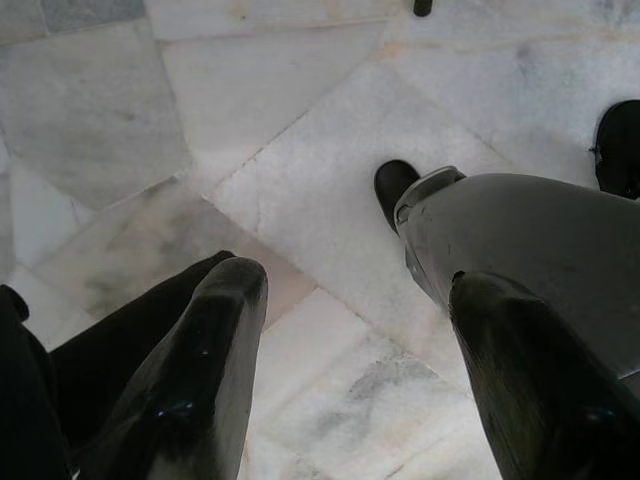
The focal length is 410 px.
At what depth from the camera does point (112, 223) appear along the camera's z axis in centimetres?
68.3

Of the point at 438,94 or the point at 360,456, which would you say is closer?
the point at 438,94

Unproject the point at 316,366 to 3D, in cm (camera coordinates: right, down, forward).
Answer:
(-1.6, 21.5, 68.5)

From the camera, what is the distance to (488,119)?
1.928ft

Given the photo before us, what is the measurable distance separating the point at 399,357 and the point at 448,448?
0.186 meters

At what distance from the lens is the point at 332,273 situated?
0.652 meters

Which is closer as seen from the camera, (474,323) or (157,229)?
(474,323)

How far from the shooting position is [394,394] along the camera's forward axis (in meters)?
0.679

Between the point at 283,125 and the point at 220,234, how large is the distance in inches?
7.94

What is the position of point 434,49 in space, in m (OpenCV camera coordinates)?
(0.154, -0.268, 0.577)

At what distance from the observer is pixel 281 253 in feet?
2.152

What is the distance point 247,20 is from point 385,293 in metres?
0.461

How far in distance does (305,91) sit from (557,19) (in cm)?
35.8

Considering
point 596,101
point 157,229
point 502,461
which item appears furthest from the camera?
point 157,229

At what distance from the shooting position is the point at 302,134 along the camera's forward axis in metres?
0.619

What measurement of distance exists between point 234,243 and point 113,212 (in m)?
0.214

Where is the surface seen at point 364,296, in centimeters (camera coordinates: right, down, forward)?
(6.2, 9.2, 65.2)

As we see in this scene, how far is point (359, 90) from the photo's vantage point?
1.964 feet

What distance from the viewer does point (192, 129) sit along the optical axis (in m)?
0.638

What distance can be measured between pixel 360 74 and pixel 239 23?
19.5 cm

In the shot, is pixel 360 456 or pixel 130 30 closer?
pixel 130 30

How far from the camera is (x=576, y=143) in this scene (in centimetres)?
58.1

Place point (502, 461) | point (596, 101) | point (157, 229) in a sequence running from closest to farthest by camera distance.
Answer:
point (502, 461), point (596, 101), point (157, 229)
